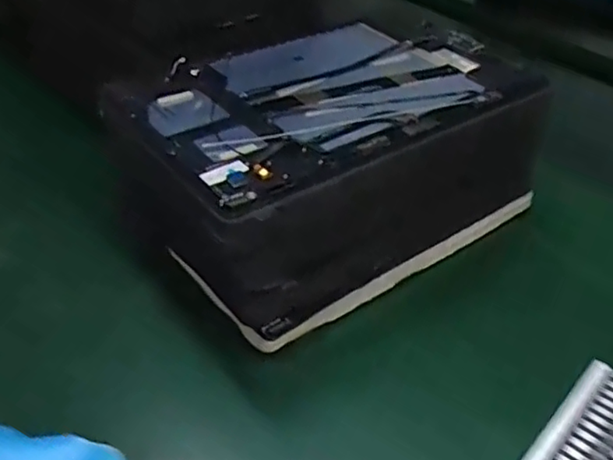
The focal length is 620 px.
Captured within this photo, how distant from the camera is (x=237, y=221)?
29.4 centimetres

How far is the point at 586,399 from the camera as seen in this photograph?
13.19 inches

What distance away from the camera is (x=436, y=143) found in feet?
1.150

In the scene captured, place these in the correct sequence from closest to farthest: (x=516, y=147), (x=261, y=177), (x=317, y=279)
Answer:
(x=261, y=177) < (x=317, y=279) < (x=516, y=147)

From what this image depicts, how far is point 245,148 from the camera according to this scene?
33.1 centimetres

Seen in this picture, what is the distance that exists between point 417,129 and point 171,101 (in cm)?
14.3

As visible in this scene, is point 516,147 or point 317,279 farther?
point 516,147

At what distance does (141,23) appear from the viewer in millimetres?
424

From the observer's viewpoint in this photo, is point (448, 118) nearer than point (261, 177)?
No

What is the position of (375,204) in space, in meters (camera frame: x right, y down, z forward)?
(0.039, -0.014, 0.344)

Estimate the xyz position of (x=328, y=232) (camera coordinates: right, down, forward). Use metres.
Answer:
(0.013, 0.001, 0.331)

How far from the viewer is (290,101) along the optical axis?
0.375m

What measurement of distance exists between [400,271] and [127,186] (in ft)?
0.615

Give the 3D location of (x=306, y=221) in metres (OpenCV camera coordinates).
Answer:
(0.001, -0.004, 0.315)

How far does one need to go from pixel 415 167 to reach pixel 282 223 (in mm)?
93

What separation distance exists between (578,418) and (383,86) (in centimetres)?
22.5

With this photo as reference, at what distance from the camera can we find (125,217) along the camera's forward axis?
16.85 inches

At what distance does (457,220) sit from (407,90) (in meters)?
0.094

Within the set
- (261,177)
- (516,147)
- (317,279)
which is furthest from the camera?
(516,147)

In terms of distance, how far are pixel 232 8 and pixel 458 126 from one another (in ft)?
0.648

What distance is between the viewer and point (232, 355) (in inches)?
14.33

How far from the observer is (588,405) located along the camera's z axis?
33.2cm

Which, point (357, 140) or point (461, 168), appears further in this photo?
point (461, 168)
